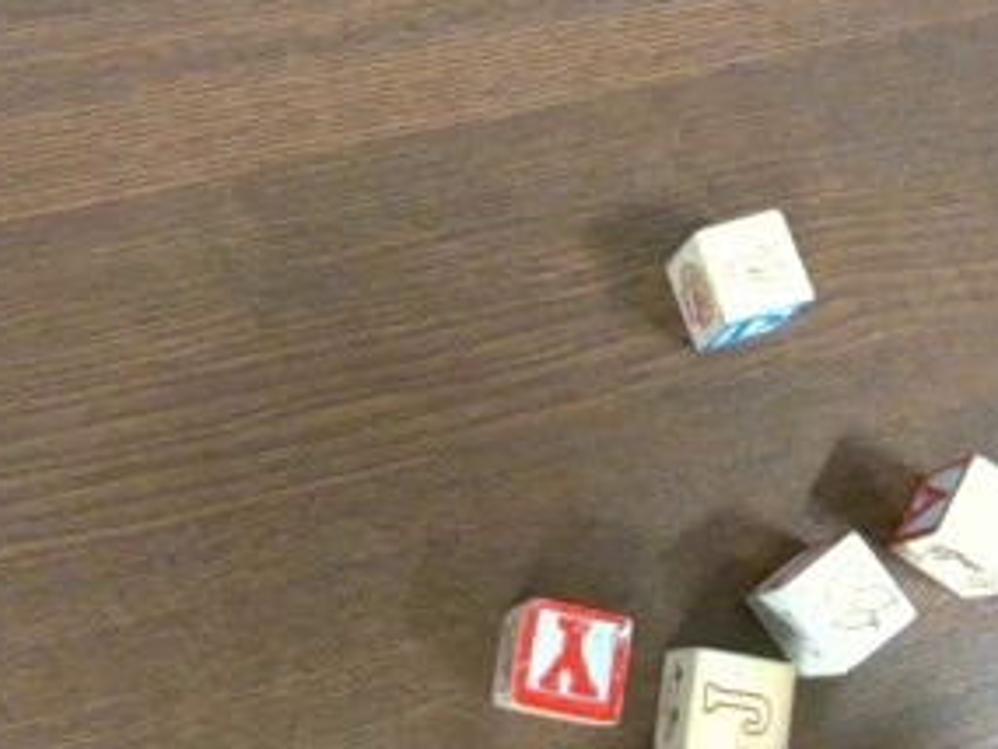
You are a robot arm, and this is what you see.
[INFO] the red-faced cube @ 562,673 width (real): 3.4cm
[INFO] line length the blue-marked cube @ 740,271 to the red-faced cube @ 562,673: 13.4cm
